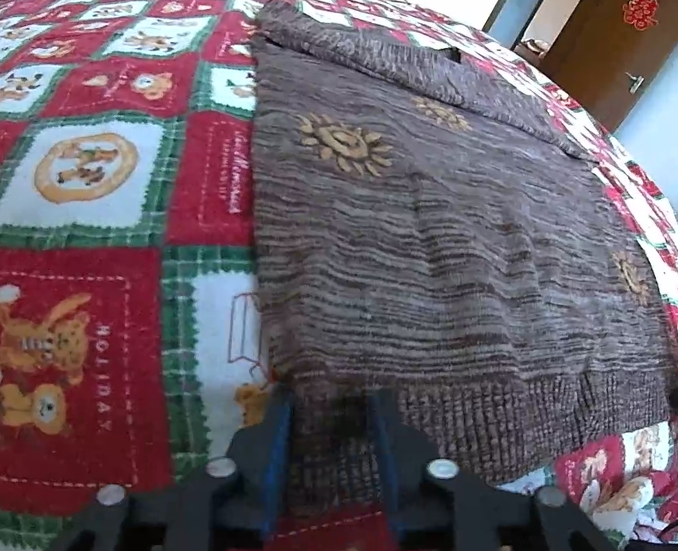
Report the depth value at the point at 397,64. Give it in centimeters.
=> Roughly 35.1 centimeters from the viewpoint.
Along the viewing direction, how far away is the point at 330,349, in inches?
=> Close to 4.9 inches.
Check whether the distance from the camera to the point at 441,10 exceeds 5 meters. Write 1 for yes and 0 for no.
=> 0
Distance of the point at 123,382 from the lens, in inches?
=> Depth: 3.8 inches.
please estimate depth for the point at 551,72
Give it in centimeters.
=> 233.9 centimeters, roughly.
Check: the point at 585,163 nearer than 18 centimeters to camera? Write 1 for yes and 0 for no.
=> 0
